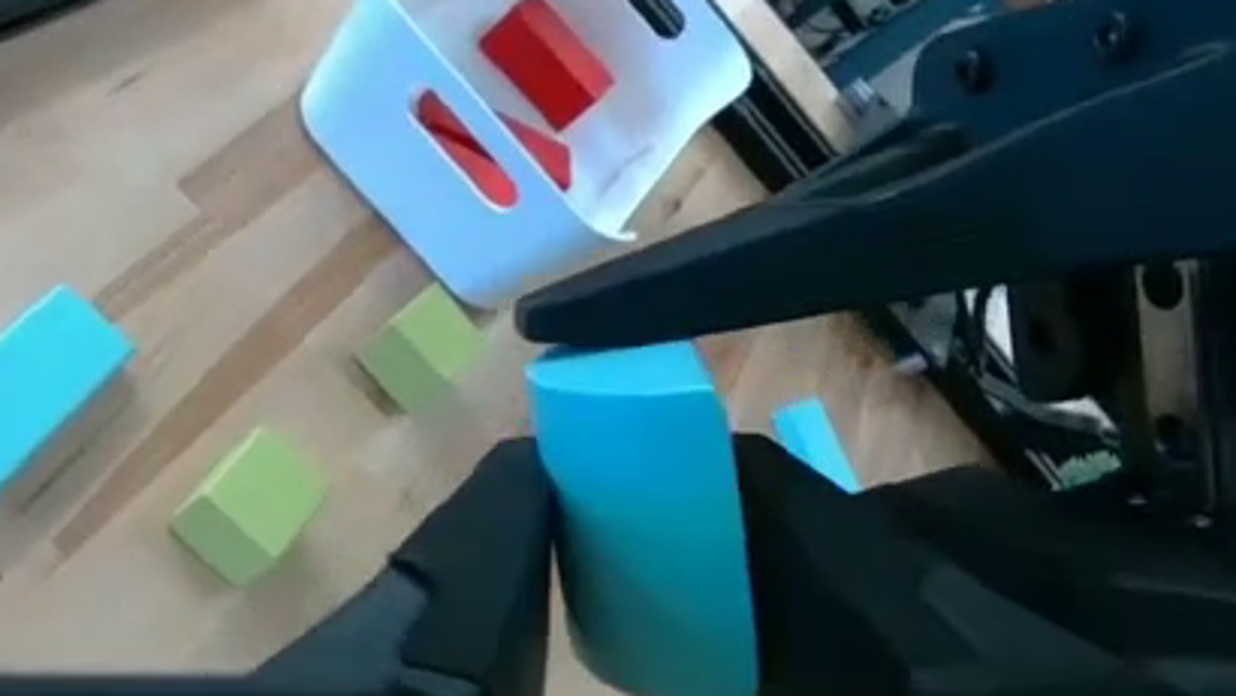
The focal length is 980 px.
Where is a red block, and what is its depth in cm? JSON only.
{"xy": [562, 79], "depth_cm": 47.0}
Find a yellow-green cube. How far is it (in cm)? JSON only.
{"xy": [239, 519], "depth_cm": 27.1}
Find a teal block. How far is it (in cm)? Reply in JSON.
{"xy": [628, 417], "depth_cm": 8.5}
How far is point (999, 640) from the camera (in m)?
0.064
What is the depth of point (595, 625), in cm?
8.9
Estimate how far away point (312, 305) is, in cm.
35.0
